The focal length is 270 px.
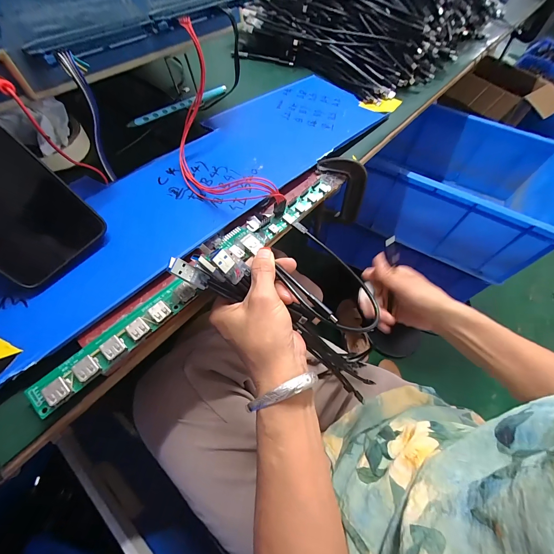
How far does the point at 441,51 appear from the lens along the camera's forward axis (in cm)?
47.3

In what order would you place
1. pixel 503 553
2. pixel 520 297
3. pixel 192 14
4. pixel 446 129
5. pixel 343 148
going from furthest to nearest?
1. pixel 520 297
2. pixel 446 129
3. pixel 343 148
4. pixel 192 14
5. pixel 503 553

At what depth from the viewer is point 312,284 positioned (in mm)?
604

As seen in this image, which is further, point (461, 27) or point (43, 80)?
point (461, 27)

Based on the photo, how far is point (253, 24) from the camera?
17.31 inches

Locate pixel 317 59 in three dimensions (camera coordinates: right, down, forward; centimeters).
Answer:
(6.6, -35.6, 44.5)

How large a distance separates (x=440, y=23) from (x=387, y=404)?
64.3 centimetres

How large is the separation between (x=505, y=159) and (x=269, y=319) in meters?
0.888

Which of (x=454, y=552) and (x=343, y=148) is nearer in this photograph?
(x=454, y=552)

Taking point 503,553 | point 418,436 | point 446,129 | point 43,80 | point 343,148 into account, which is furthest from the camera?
point 446,129

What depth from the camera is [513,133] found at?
0.692 metres

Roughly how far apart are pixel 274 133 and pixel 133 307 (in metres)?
0.273

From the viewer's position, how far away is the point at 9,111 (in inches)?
10.20

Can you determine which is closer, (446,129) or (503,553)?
(503,553)

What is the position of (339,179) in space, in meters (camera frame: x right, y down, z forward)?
(0.071, -0.111, 0.308)

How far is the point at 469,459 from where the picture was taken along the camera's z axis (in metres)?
0.227

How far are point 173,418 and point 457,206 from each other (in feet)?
1.920

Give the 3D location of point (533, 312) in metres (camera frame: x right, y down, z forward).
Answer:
(1.160, 0.162, 1.226)

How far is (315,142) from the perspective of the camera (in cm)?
35.8

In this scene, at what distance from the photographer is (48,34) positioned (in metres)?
0.200

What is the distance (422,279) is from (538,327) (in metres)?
1.350

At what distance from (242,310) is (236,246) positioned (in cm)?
6.4

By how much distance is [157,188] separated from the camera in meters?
0.274
